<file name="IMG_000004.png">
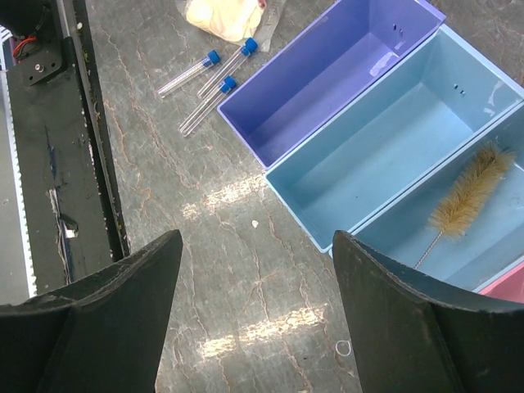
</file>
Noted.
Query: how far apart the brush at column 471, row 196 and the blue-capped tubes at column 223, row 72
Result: about 271 millimetres
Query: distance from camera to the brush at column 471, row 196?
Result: about 235 millimetres
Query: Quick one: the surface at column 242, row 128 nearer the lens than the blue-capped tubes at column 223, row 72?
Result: yes
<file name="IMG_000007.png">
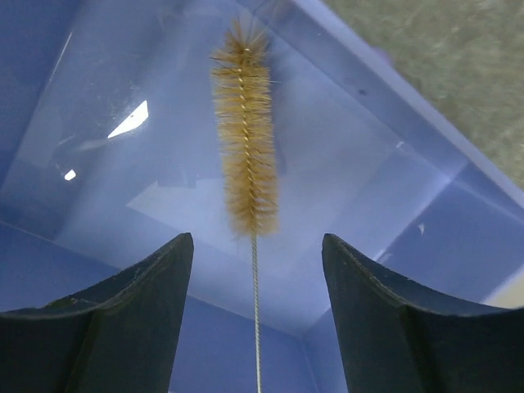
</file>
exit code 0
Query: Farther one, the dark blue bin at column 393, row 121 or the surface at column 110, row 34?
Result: the dark blue bin at column 393, row 121
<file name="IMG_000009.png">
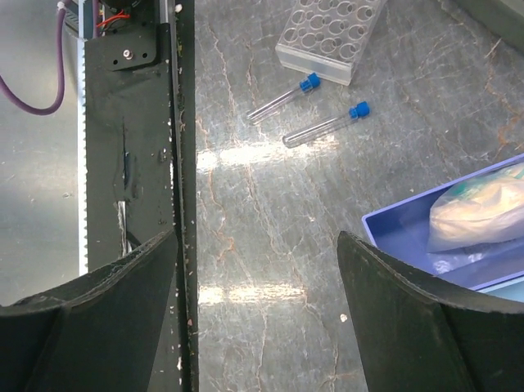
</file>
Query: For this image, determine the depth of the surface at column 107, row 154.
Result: about 378 millimetres
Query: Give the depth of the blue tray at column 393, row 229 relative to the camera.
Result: about 294 millimetres
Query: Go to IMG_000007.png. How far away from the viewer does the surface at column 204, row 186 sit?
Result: about 180 millimetres
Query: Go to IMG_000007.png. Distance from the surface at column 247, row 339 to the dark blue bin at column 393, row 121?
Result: about 162 millimetres
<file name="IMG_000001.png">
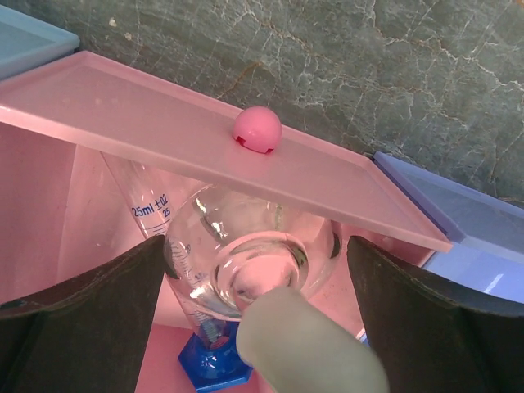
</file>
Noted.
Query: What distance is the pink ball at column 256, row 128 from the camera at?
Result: about 120 millimetres
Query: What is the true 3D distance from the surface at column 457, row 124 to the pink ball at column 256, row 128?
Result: about 125 millimetres
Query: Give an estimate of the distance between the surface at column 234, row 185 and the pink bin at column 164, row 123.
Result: about 35 millimetres
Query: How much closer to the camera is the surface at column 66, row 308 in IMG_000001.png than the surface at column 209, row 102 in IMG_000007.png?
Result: 88 millimetres
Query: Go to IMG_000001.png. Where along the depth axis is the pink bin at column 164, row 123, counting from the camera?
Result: about 107 millimetres
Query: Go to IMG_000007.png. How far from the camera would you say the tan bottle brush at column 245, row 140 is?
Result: about 159 millimetres
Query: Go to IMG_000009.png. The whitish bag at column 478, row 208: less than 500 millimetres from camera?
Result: yes
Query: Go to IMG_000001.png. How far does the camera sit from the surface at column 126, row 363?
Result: about 103 millimetres
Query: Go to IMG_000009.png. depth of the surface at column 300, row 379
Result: about 307 millimetres
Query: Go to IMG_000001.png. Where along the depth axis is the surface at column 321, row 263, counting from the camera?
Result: about 136 millimetres
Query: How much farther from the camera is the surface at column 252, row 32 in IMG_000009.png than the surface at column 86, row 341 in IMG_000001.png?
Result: 272 millimetres
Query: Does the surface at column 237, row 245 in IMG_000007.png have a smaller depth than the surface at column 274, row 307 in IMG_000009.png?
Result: yes
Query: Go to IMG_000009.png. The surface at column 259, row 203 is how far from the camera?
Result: about 332 millimetres
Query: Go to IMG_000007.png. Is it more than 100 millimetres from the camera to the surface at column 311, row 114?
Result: yes
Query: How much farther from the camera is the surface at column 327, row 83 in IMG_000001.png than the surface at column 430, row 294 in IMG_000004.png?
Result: 77 millimetres
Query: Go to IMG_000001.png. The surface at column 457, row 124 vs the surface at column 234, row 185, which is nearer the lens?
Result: the surface at column 234, row 185
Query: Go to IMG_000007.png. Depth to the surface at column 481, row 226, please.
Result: about 174 millimetres
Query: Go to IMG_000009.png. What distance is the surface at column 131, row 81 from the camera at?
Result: about 381 millimetres
